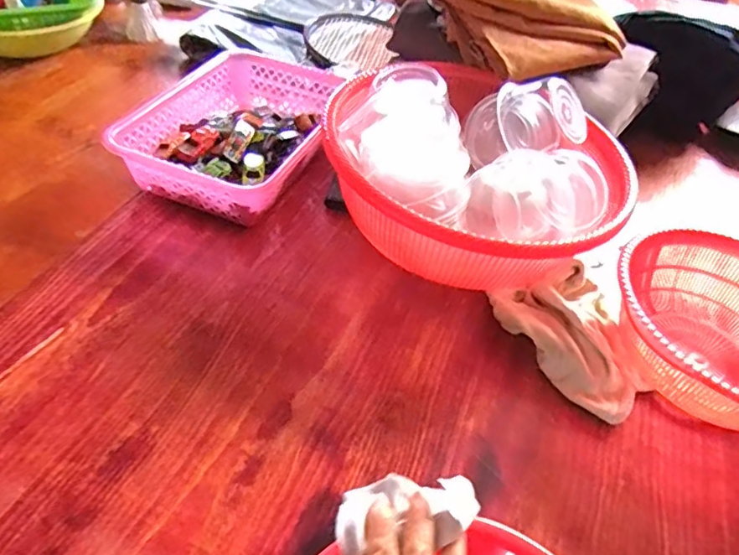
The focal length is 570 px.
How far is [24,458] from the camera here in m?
0.464

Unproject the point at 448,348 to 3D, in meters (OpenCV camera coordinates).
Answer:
(0.081, 0.073, 0.589)

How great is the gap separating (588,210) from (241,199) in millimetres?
381

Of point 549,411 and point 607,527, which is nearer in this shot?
point 607,527

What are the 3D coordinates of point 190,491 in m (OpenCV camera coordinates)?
(-0.143, 0.171, 0.458)

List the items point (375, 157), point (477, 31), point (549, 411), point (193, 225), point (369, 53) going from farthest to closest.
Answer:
point (369, 53)
point (477, 31)
point (193, 225)
point (375, 157)
point (549, 411)

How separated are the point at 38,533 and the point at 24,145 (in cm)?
54.2

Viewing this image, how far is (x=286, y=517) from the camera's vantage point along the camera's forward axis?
0.451 meters

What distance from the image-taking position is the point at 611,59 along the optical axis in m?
0.787

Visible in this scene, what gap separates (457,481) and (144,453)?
25.7cm

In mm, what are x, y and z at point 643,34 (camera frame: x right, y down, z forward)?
(434, -383, 906)

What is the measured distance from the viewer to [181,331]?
0.569 meters

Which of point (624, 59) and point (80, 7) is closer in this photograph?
point (624, 59)

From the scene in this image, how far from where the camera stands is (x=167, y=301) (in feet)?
1.952

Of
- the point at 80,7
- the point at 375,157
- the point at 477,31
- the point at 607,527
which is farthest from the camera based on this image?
the point at 80,7

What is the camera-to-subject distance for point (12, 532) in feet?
1.388

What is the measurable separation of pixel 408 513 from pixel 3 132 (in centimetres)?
74.2

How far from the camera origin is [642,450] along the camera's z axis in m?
0.524

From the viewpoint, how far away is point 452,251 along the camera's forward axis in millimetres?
610

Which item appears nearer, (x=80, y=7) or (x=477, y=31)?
(x=477, y=31)

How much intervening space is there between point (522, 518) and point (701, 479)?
176 millimetres

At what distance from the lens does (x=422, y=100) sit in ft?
2.209

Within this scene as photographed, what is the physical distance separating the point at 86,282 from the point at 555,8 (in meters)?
0.669
